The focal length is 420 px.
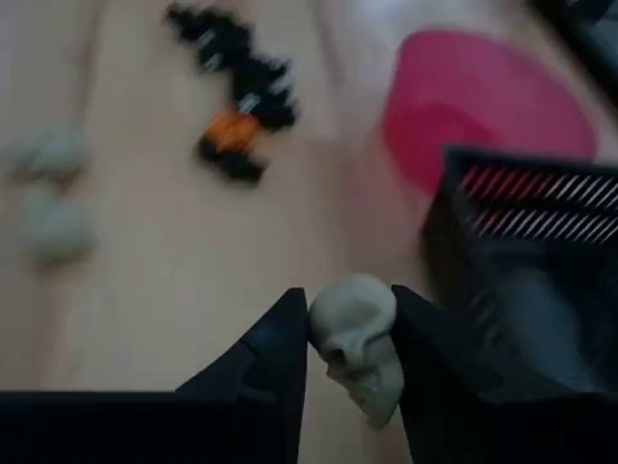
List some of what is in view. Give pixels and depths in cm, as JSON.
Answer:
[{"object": "pale skull trinket", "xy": [358, 342], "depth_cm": 9.8}]

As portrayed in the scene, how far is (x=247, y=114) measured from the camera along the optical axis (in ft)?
0.71

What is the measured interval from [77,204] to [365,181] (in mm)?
140

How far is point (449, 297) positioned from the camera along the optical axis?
175mm

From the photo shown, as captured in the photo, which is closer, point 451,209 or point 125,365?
point 125,365

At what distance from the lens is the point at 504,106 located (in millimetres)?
276

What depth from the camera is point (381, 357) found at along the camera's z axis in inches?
3.81

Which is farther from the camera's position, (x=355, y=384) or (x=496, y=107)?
(x=496, y=107)

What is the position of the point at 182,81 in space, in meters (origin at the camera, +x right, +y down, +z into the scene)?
(-0.072, -0.085, 0.236)

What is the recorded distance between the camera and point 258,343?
7.3 cm

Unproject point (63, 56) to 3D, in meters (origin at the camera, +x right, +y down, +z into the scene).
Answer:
(-0.133, -0.095, 0.223)

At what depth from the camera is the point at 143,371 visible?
0.15m

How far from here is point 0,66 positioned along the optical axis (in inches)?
8.15

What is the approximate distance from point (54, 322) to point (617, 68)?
44.1cm

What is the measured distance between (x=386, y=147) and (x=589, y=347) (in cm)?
14.7

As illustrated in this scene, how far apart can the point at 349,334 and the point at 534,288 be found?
0.16 meters

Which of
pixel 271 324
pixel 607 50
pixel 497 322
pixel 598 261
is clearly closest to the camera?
pixel 271 324

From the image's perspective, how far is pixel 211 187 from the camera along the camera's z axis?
199 mm
